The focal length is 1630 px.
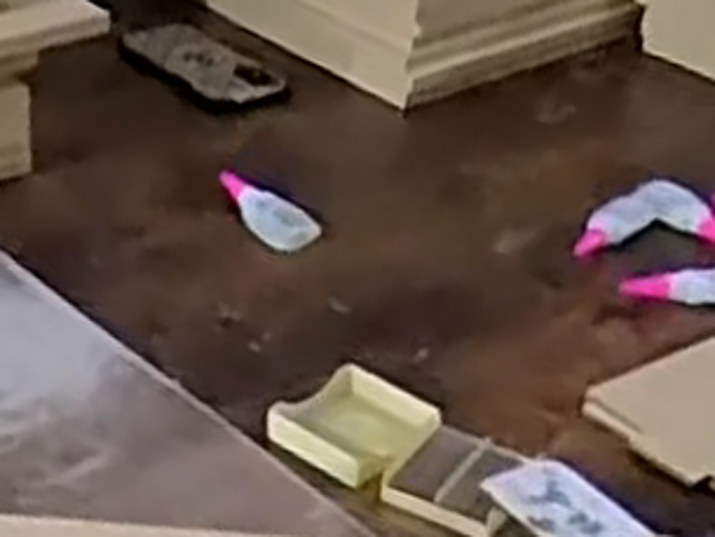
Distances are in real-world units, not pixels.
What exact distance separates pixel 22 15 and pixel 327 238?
0.918 feet

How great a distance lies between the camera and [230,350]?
1057mm

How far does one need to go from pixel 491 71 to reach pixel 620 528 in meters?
0.690

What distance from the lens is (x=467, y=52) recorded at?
4.680 ft

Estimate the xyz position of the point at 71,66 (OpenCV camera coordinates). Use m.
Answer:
(-0.234, -0.165, 1.321)

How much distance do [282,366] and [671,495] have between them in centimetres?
26.0

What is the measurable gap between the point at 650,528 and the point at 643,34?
79.6 centimetres

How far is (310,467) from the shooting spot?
0.943 meters

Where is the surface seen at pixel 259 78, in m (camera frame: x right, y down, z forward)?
(-0.086, -0.166, 1.419)

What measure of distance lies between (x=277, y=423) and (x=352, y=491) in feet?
0.211

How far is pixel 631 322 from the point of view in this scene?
112.4cm

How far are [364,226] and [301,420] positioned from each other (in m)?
0.316

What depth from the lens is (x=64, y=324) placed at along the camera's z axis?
1.044m

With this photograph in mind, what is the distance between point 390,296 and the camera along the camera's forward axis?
3.836ft

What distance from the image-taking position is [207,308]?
106.9 cm

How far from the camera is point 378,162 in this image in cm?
136.5

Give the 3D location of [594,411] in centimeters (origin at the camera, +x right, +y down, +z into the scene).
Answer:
(14.6, 8.8, 102.4)

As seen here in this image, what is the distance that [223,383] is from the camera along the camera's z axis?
1042 millimetres
